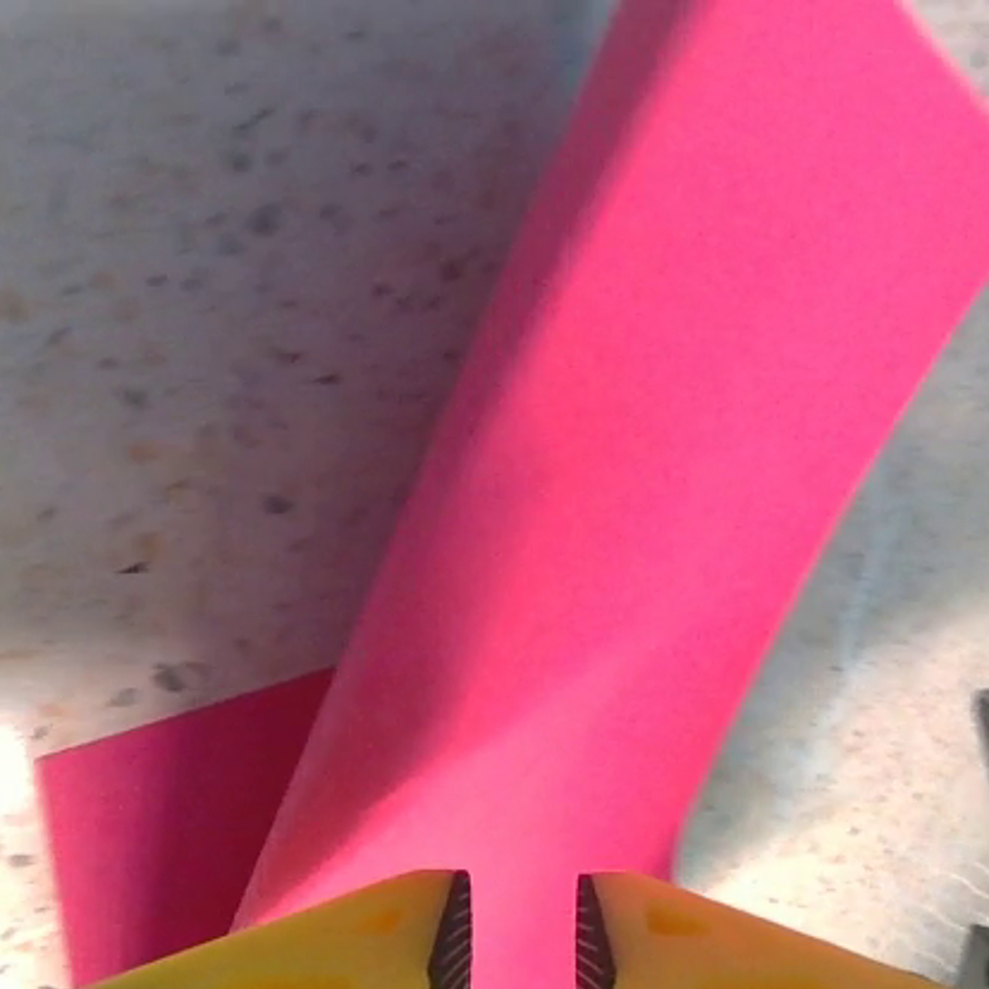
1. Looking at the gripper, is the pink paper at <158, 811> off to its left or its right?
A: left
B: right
A
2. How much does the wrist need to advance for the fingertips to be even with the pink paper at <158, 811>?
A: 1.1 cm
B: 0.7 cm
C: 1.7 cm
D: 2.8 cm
D
